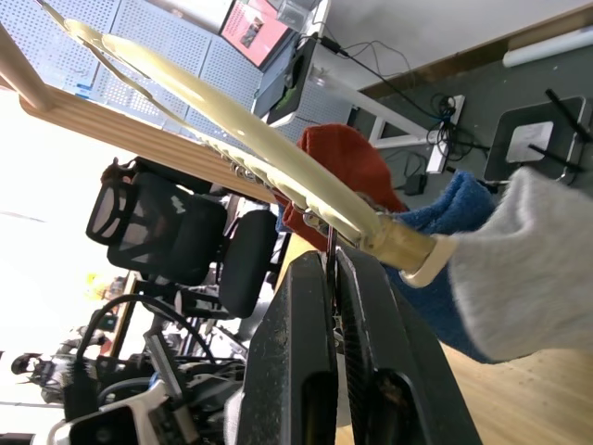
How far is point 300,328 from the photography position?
0.214ft

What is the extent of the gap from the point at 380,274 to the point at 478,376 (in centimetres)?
39.0

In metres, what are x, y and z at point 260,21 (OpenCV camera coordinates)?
(-0.148, -0.798, 1.434)

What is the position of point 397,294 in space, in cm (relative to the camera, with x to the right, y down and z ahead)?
(2.0, 1.5, 7.4)

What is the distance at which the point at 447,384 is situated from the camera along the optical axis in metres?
0.06

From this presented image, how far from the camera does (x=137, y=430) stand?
0.20 metres

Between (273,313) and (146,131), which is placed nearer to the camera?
(273,313)

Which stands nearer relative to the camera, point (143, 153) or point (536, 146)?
point (143, 153)

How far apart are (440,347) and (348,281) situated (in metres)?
0.02

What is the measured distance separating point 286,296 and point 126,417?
7.35 inches

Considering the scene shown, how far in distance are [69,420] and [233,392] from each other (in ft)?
0.35

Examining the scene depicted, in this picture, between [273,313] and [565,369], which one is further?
[565,369]

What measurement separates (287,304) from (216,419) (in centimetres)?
17.5

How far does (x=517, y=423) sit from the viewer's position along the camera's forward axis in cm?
34.5

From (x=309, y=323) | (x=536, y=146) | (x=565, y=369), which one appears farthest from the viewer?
(x=536, y=146)

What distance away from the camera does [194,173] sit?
507 mm

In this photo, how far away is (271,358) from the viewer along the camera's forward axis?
6.3 cm

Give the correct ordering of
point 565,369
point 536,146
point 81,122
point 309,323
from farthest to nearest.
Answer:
point 536,146, point 81,122, point 565,369, point 309,323

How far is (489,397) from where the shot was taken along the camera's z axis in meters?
0.37

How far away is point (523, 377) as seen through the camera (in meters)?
0.35

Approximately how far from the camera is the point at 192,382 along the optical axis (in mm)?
227

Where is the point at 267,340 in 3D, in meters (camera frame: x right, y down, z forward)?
(-0.006, 0.022, 0.067)

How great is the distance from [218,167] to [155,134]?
3.65 inches
